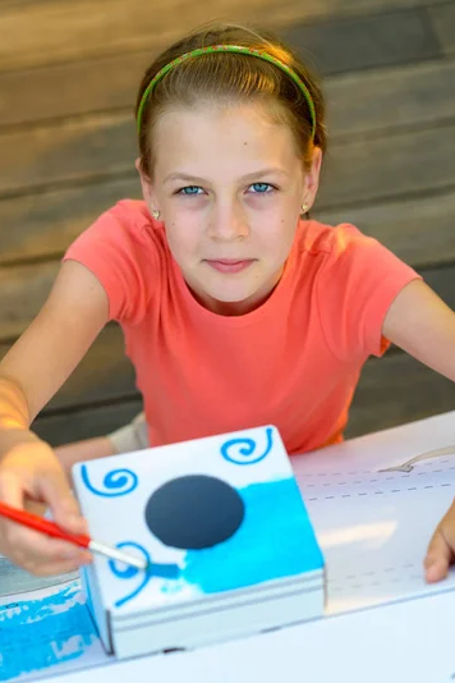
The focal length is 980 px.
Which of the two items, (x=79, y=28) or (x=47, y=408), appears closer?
(x=47, y=408)

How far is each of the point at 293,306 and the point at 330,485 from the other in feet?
0.94

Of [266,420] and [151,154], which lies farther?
[266,420]

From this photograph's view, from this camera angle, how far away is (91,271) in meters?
1.14

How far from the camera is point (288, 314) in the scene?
1.22m

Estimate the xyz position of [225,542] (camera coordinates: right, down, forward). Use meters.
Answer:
(0.00, 0.14, 0.69)

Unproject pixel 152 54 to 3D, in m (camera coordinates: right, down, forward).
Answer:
(-0.16, -0.61, 2.10)

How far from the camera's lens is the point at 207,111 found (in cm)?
100

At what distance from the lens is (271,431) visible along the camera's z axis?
0.78 m

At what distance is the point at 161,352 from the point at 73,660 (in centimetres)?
57

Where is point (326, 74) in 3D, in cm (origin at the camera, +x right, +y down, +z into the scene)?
(21, -56, 207)

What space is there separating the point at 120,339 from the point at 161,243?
58 centimetres

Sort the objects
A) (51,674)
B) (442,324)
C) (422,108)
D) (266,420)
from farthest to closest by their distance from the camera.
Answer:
(422,108), (266,420), (442,324), (51,674)

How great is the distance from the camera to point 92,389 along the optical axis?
174cm

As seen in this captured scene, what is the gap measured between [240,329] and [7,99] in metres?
1.09

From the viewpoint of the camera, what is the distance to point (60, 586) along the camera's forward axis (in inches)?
33.6

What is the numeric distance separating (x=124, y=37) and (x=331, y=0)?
18.6 inches

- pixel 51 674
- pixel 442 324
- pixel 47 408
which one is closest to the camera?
pixel 51 674

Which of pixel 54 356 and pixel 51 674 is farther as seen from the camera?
pixel 54 356

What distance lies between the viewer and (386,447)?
1119 mm

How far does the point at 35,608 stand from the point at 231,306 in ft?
1.70

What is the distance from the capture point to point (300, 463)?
44.2 inches

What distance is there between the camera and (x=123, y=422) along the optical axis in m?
1.71
